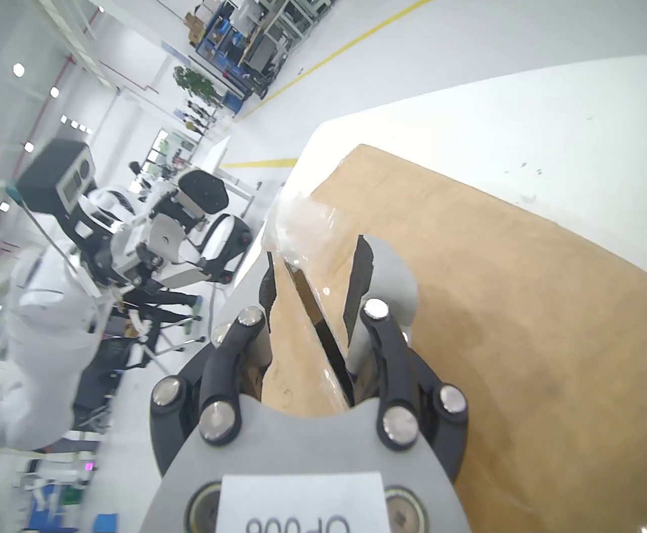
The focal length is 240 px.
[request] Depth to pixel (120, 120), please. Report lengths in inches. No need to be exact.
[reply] Maybe 220 inches.
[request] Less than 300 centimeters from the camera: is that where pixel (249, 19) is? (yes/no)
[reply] No
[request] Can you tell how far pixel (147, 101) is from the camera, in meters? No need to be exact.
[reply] 5.75 meters from the camera.
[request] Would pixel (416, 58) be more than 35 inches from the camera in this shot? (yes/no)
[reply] Yes
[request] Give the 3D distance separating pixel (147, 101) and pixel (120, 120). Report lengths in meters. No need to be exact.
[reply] It's about 0.80 meters.
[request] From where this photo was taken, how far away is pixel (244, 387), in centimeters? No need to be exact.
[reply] Depth: 7 centimeters.
